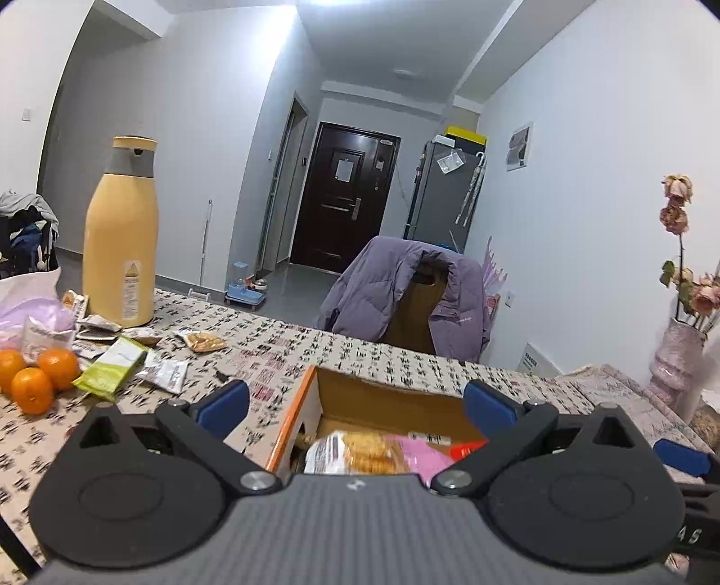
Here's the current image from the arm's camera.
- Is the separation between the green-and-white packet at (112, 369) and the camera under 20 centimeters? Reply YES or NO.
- NO
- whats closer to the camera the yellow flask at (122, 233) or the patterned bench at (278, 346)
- the yellow flask
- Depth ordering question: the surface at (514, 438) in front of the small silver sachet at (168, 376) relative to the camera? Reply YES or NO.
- YES
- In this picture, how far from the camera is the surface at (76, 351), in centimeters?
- approximately 32.2 centimeters
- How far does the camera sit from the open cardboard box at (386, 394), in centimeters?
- approximately 38.5 centimeters
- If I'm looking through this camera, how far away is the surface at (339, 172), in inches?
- approximately 176.2 inches
